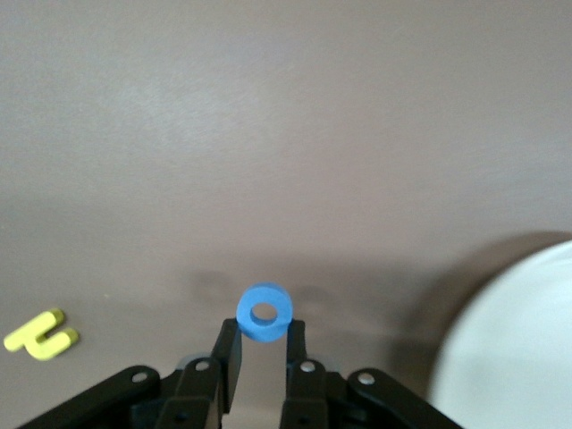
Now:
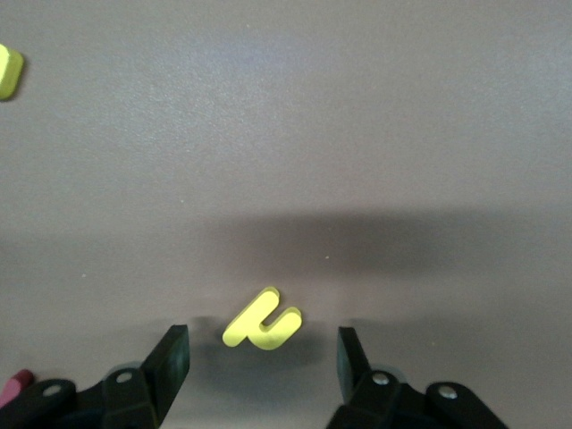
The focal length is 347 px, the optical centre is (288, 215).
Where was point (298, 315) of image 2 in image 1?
[69, 335]
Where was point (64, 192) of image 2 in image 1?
out of view
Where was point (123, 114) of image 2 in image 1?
out of view
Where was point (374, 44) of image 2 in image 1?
[169, 143]
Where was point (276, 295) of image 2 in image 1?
[56, 316]
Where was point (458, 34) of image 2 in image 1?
[234, 149]
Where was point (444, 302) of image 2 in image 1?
[192, 350]
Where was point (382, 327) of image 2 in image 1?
[140, 360]
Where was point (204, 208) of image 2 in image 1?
[17, 237]
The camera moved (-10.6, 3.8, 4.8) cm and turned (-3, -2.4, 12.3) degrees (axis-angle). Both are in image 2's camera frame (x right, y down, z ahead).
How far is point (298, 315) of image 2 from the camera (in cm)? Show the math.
In image 1: (69, 335)
Lens distortion: small
With the camera's turn undone = (69, 335) rotated by (3, 2.4, -12.3) degrees = (120, 353)
Parallax in x = 120 - 298 = -178 px
Pixels from centre = 120 - 288 = -168 px
Depth = (focal length · move right - pixels from centre · move ahead) / parallax = (347 · (-10.6) - (-168) · 4.8) / (-178) = (-3678.2 - (-806.4)) / (-178) = -2871.8 / (-178) = 16.1 cm
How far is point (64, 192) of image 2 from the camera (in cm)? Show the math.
In image 1: out of view, so can't triangulate
Depth ≈ 16.0 cm
